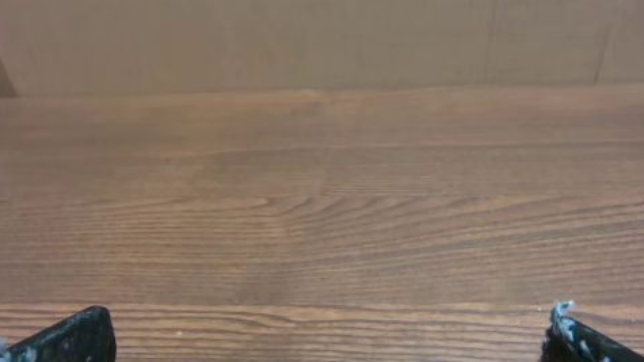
Query: What's the z-distance of the spot at pixel (575, 129) from the camera?
Result: It's roughly 475mm from the lens.
Query: What's the z-distance of the spot at pixel (597, 144) from the camera?
Result: Approximately 445mm.
Query: For this image, is the spot at pixel (578, 58) less than 300mm away from the camera? Write 1 for yes and 0 for no.
Result: 0
Query: what's the gap in depth from the spot at pixel (262, 313) to the spot at pixel (393, 21)
Result: The gap is 265mm.
Query: What's farther from the viewpoint: the spot at pixel (50, 228) or the spot at pixel (556, 132)?
Result: My answer is the spot at pixel (556, 132).
Query: Give the 3D distance separating the spot at pixel (393, 21) and the spot at pixel (556, 132).
Result: Best guess: 240mm.
Query: How far off is the spot at pixel (597, 144) from the spot at pixel (50, 228)?
Result: I'd say 530mm.
